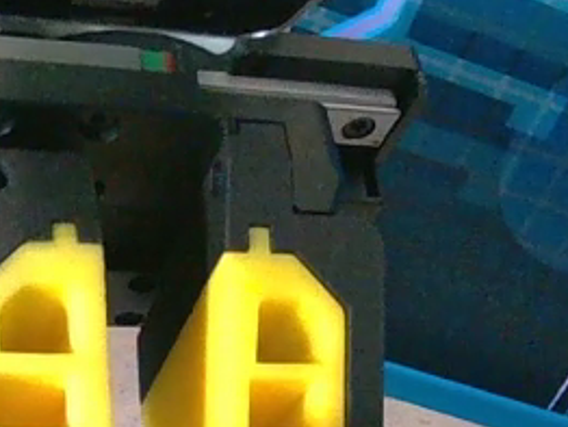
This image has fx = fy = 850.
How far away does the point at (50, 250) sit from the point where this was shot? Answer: 4.6 in
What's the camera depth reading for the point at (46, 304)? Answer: 4.6 in
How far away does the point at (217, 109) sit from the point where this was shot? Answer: 5.3 in
